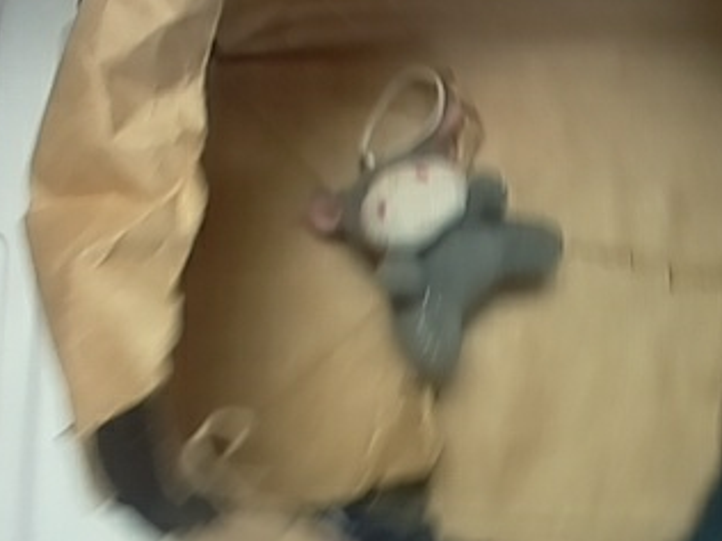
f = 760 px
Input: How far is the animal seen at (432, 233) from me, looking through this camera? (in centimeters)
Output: About 21.5 centimeters
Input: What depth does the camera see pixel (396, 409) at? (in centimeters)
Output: About 23.7 centimeters
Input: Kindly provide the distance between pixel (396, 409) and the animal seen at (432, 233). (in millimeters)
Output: About 59 millimeters
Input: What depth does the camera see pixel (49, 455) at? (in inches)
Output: About 10.3 inches
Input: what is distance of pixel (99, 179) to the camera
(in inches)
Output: About 6.6 inches
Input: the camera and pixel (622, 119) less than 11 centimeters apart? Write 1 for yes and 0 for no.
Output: 0
